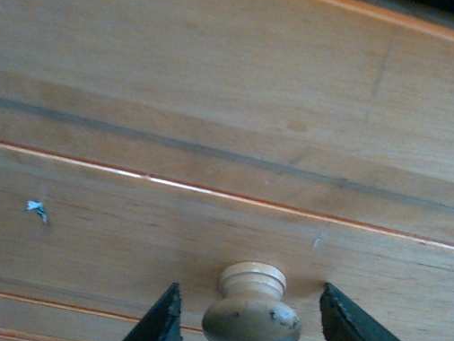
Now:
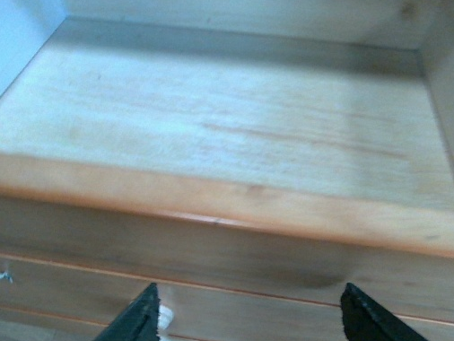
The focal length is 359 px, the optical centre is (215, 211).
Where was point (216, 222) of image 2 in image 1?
moved
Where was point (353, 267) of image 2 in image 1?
moved
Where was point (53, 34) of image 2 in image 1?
out of view
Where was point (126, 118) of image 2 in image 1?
out of view
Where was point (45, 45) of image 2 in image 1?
out of view
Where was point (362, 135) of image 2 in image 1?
out of view
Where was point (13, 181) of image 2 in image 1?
out of view
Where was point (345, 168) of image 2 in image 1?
out of view
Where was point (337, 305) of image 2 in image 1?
on the gripper
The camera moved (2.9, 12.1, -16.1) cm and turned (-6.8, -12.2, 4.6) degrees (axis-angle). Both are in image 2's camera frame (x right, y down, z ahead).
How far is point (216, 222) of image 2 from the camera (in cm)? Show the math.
In image 1: it moved, so can't triangulate
Estimated depth ≈ 8.9 cm
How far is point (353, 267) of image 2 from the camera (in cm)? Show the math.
In image 1: it moved, so can't triangulate
Estimated depth ≈ 9.7 cm
